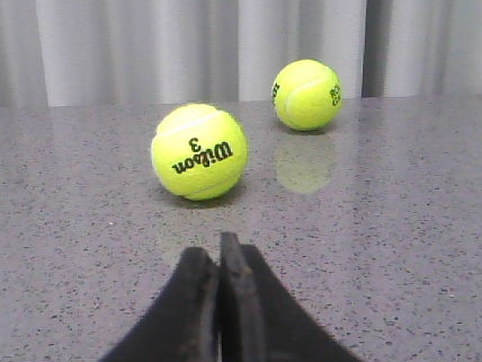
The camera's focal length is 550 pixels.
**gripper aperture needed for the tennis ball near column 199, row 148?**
2.6 inches

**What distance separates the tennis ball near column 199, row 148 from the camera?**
14.3 inches

